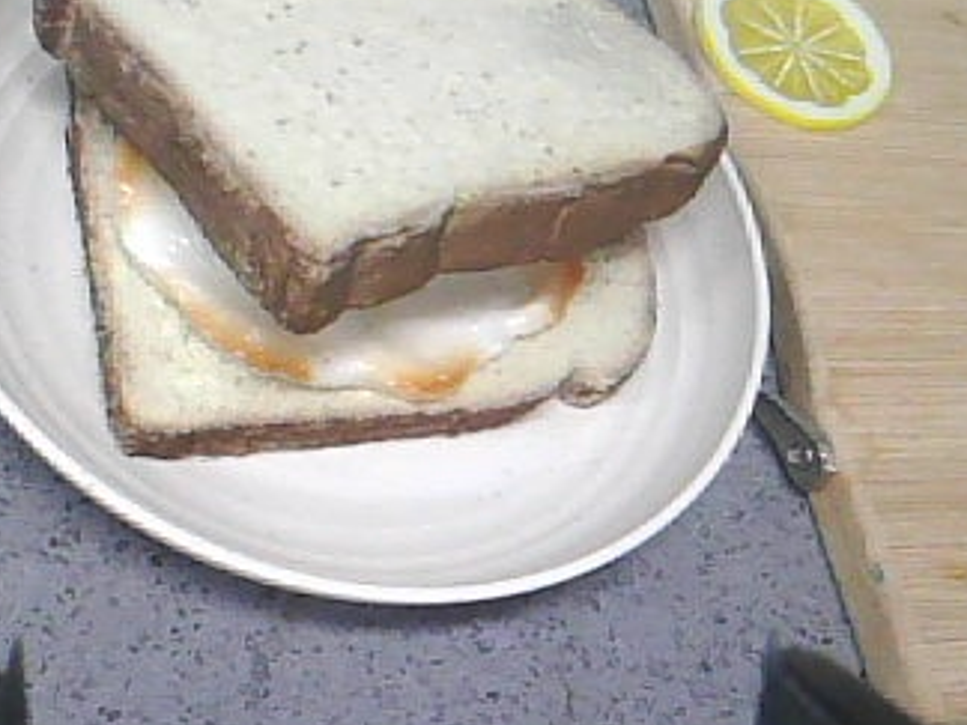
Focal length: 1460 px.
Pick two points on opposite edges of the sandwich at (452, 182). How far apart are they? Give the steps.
Actual size ≈ 14.0 cm
Endpoints: (78, 214), (714, 160)
Size in pixels = √((714 − 78)² + (214 − 160)²) = 638 px
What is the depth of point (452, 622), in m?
0.30
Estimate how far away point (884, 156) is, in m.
0.40
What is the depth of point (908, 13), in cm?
43.6
